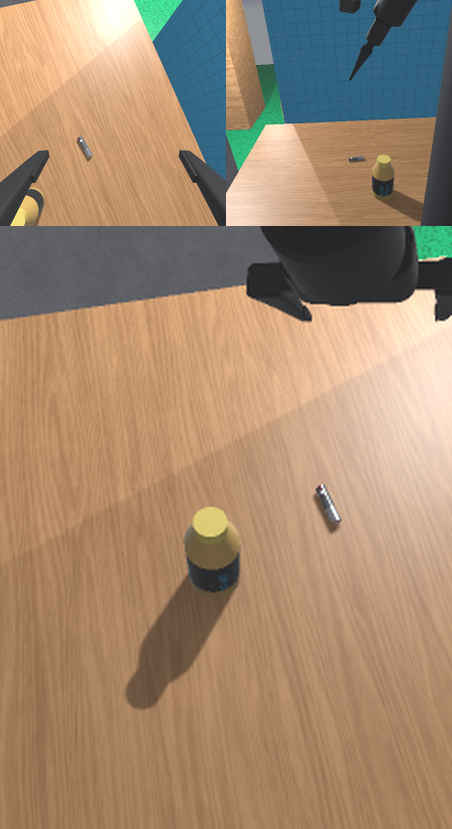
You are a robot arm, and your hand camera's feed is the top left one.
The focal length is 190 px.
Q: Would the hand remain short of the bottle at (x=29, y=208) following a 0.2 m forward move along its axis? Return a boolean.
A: False
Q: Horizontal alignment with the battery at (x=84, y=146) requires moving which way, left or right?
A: Left
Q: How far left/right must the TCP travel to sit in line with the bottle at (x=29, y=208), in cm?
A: Left: 12.2 cm
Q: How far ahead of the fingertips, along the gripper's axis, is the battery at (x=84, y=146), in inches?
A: 8.5 in
